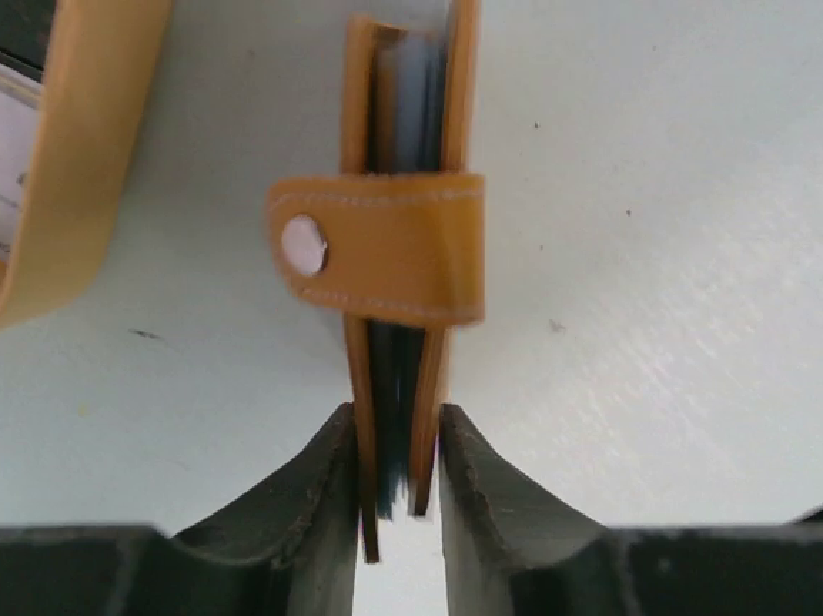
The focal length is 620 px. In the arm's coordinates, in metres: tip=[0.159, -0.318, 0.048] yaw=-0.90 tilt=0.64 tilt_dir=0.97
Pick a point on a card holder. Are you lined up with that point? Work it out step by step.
Card holder: at (375, 235)
Going straight down, the gripper lands at: (400, 417)
Gap right in the image ≈ 0.007 m, after correcting for the viewing angle (in raw pixels, the point is left of the landing spot)
Gap up in the image ≈ 0.048 m
Image right, in the arm's axes = (cos(yaw), sin(yaw)) = (cos(-0.90), sin(-0.90)) = (0.622, -0.783)
Image up, in the arm's axes = (-sin(yaw), cos(yaw)) = (0.783, 0.622)
Move = gap right × image right + gap up × image up = 0.007 × (0.622, -0.783) + 0.048 × (0.783, 0.622) = (0.042, 0.024) m
New position = tip + move = (0.159, -0.318) + (0.042, 0.024) = (0.201, -0.294) m
Distance to move = √(0.042² + 0.024²) = 0.048 m
Lined up (within 0.02 m)? 0.048 ≥ 0.02, so no
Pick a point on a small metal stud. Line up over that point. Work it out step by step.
Small metal stud: at (304, 248)
Going straight down, the gripper lands at: (400, 417)
Gap right in the image ≈ -0.005 m
Gap up in the image ≈ 0.045 m
Image right, in the arm's axes = (cos(yaw), sin(yaw)) = (cos(-0.90), sin(-0.90)) = (0.622, -0.783)
Image up, in the arm's axes = (-sin(yaw), cos(yaw)) = (0.783, 0.622)
Move = gap right × image right + gap up × image up = -0.005 × (0.622, -0.783) + 0.045 × (0.783, 0.622) = (0.032, 0.032) m
New position = tip + move = (0.159, -0.318) + (0.032, 0.032) = (0.191, -0.286) m
Distance to move = √(0.032² + 0.032²) = 0.045 m
Lined up already (within 0.02 m)? 0.045 ≥ 0.02, so no
